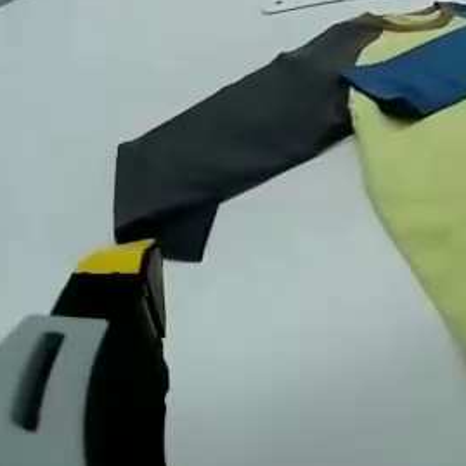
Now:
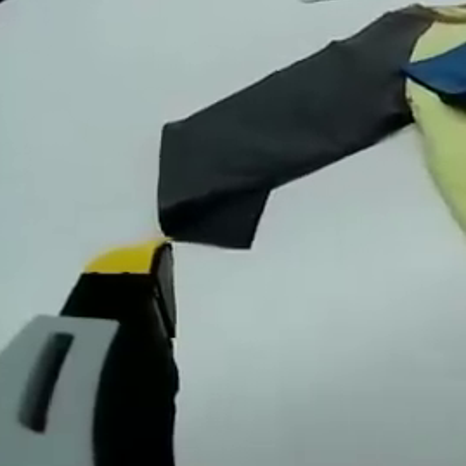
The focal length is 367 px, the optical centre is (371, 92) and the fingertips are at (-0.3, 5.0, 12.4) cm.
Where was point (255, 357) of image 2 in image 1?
[208, 366]
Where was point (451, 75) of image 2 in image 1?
[391, 82]
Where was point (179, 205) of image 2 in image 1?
[133, 222]
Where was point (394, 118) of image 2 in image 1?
[336, 128]
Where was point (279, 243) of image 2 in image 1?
[229, 257]
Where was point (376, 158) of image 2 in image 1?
[318, 170]
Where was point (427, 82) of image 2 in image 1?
[367, 90]
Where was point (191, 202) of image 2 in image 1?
[145, 219]
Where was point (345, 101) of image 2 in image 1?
[290, 113]
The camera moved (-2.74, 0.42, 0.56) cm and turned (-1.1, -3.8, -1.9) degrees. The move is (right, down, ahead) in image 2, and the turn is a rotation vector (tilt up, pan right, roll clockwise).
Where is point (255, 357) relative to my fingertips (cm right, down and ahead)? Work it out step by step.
Same point in image 1: (208, 366)
Lens distortion: too large to triangulate
Depth by eye ≈ 14.6 cm
Right of the camera ≈ -6.0 cm
Down from the camera ≈ 13.8 cm
From the fingertips = (right, down, depth) - fingertips = (-6.0, 13.8, 14.6) - (-0.3, 5.0, 12.4) = (-5.7, 8.8, 2.2) cm
Is that point where the fingertips would close? no
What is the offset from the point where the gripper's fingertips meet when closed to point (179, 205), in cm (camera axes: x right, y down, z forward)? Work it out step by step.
Same point in image 1: (133, 222)
Lens distortion: too large to triangulate
Depth by eye ≈ 21.3 cm
Right of the camera ≈ -12.9 cm
Down from the camera ≈ 7.5 cm
From the fingertips = (right, down, depth) - fingertips = (-12.9, 7.5, 21.3) - (-0.3, 5.0, 12.4) = (-12.6, 2.5, 8.9) cm
Is that point where the fingertips would close? no
